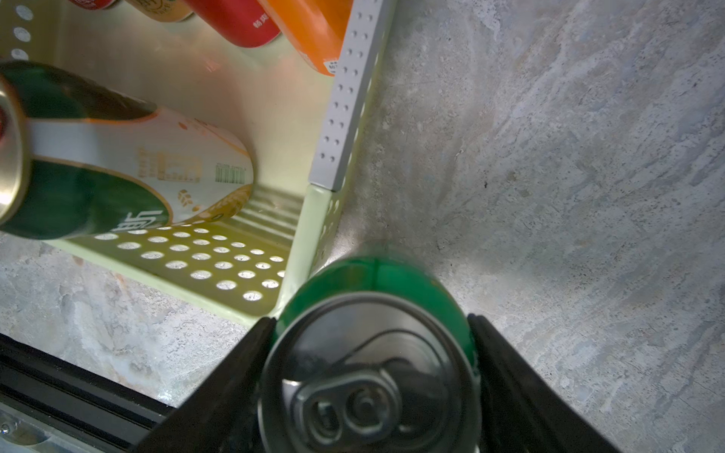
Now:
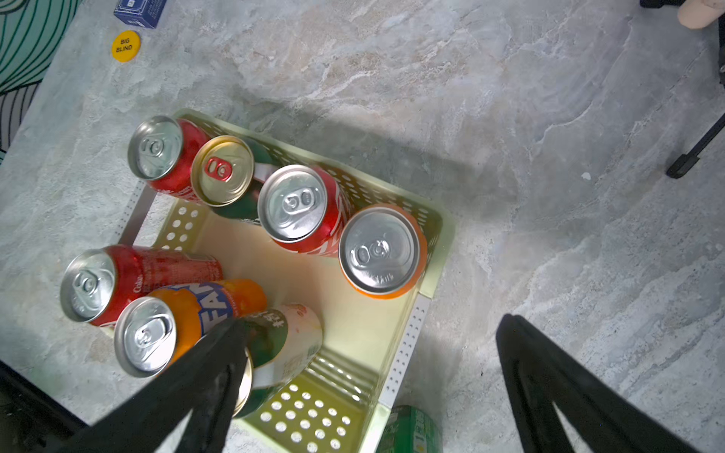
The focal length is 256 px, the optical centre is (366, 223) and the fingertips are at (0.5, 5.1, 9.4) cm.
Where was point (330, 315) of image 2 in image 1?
[264, 141]
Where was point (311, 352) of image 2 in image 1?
[227, 178]
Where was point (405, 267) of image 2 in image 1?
out of view
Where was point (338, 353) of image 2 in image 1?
[281, 190]
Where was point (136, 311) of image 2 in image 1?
out of view
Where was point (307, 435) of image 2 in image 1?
[223, 274]
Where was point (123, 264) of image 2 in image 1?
out of view
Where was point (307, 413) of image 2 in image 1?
[230, 256]
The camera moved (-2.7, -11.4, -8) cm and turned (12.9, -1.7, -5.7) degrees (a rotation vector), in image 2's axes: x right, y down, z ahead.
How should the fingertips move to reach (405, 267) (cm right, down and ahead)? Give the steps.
Same point in image 1: out of view, so can't triangulate
Depth by eye ≈ 17.0 cm
Right of the camera ≈ 2.6 cm
Down from the camera ≈ 2.7 cm
Offset = (right, down, depth) - fingertips = (2.6, 2.7, 17.0) - (0.5, 5.1, 9.4) = (2.1, -2.4, 7.6) cm
Between the fingers? no
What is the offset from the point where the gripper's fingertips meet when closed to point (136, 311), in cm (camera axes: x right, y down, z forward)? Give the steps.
Same point in image 1: out of view, so can't triangulate
Depth by eye ≈ 18.5 cm
Right of the camera ≈ -16.8 cm
Down from the camera ≈ 5.9 cm
Offset = (right, down, depth) - fingertips = (-16.8, 5.9, 18.5) - (0.5, 5.1, 9.4) = (-17.3, 0.8, 9.1) cm
Between the fingers? no
